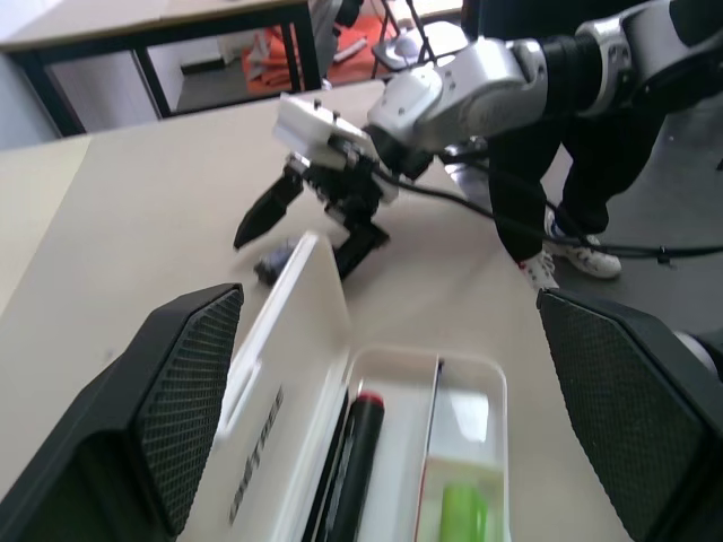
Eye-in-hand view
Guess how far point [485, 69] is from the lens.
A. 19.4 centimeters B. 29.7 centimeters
B
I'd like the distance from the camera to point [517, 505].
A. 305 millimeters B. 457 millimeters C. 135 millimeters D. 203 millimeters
D
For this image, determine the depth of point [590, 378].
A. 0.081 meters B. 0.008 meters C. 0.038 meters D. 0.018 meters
A
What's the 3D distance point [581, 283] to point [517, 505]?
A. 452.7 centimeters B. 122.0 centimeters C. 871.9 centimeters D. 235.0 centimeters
B
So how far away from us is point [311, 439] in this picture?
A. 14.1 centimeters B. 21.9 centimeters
B
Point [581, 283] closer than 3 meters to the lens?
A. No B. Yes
B
